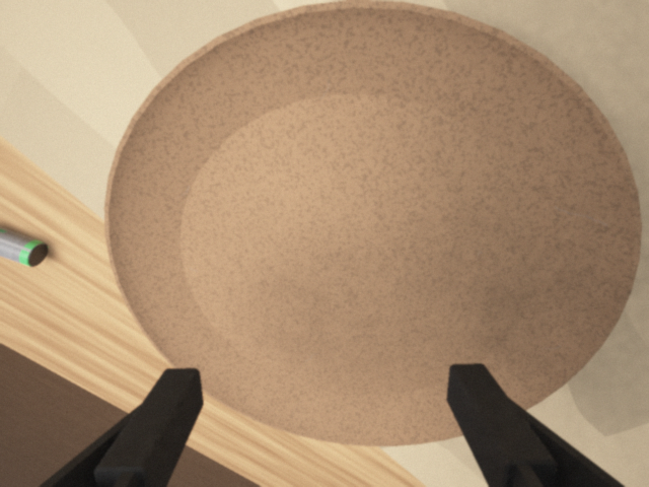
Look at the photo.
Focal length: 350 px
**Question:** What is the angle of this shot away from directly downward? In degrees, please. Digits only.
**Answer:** 31

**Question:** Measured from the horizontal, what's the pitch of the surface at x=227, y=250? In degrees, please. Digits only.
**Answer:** 0

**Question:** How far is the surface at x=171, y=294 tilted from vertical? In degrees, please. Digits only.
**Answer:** 64

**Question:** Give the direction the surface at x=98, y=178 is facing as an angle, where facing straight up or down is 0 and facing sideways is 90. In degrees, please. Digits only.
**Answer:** 0

